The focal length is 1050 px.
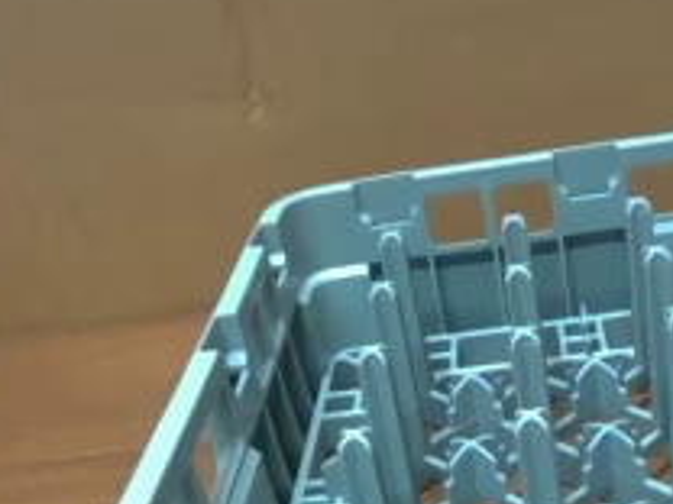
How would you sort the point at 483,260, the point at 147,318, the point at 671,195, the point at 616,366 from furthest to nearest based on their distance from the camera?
1. the point at 147,318
2. the point at 671,195
3. the point at 483,260
4. the point at 616,366

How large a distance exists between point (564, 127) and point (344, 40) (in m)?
0.131

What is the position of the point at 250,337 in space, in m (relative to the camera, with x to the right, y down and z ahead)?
(-0.031, 0.033, 0.396)

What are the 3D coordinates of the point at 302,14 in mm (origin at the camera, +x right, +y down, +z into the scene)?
(-17, -129, 586)

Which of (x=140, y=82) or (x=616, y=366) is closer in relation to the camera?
(x=616, y=366)

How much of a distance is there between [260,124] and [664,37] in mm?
230

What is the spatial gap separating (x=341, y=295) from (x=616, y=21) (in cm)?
21.5

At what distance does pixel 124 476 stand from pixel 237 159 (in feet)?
0.680

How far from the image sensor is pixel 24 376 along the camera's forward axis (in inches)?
24.95

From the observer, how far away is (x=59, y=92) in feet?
2.057

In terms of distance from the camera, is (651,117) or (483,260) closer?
(483,260)

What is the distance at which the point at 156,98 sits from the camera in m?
0.619

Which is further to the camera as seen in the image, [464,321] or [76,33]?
[76,33]

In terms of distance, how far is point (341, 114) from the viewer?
1.986 feet

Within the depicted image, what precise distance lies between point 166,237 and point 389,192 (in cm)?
20.8

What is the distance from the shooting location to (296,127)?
612 millimetres

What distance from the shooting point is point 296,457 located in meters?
0.436

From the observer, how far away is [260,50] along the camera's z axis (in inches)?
23.56

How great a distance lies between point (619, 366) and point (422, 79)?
21.5cm

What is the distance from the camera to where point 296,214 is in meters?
0.496

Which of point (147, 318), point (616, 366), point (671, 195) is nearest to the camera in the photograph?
point (616, 366)

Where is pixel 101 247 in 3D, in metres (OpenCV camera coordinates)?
(-0.143, -0.002, 0.663)

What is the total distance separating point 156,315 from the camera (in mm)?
676
